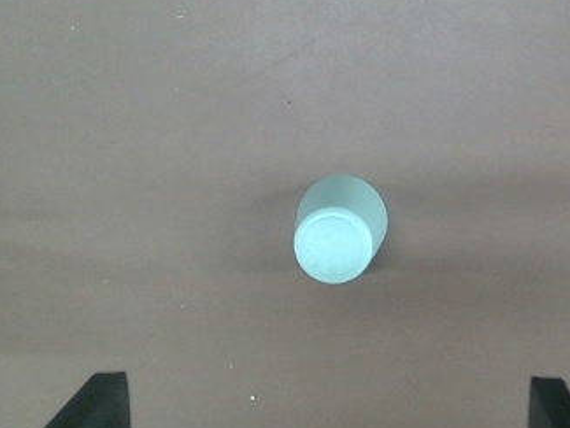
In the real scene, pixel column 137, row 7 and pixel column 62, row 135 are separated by 12.4 centimeters, point to point.
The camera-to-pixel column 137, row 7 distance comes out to 55.3 centimeters.
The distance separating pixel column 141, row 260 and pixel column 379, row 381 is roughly 22.7 centimeters.
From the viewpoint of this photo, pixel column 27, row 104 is 58.6 centimeters away.
